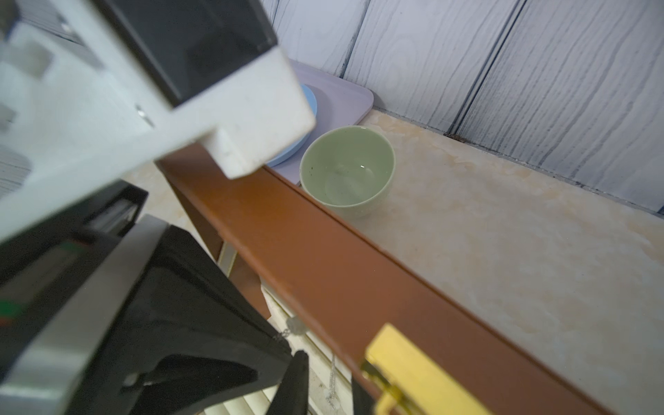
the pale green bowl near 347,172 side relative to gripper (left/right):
right
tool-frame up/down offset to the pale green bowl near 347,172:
0.3 cm up
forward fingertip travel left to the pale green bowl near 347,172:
24.0 cm
